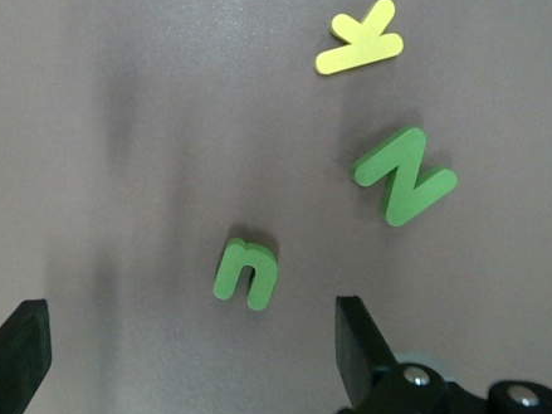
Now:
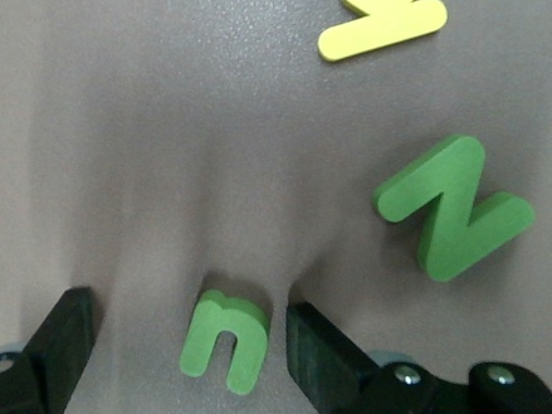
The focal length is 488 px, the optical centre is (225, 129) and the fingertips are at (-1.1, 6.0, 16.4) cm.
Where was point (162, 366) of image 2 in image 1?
[200, 292]
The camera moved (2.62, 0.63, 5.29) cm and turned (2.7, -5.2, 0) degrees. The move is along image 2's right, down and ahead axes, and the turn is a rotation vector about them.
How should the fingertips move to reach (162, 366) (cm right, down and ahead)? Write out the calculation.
Match in image 1: (200, 292)
Lens distortion: small
Corrected for the turn = (200, 292) rotated by (-2.7, 5.2, 0) degrees = (244, 318)
Parallax in x = 244 − 162 = 82 px
Pixels from centre = 244 − 225 = 19 px
Depth = (focal length × move right − pixels from centre × move ahead) / parallax = (488 × 2.62 − 19 × 5.29) / 82 = (1278.56 − 100.51) / 82 = 1178.05 / 82 = 14.4 cm
Right of the camera = (x − centre x) × depth / focal length = (162 − 225) × 14.4 / 488 = -1.9 cm
Down from the camera = (y − centre y) × depth / focal length = (366 − 129) × 14.4 / 488 = 7.0 cm
From the fingertips = (right, down, depth) − fingertips = (-1.9, 7.0, 14.4) − (-1.1, 6.0, 16.4) = (-0.8, 1.0, -2.0) cm
Would the fingertips close on that exact spot? yes
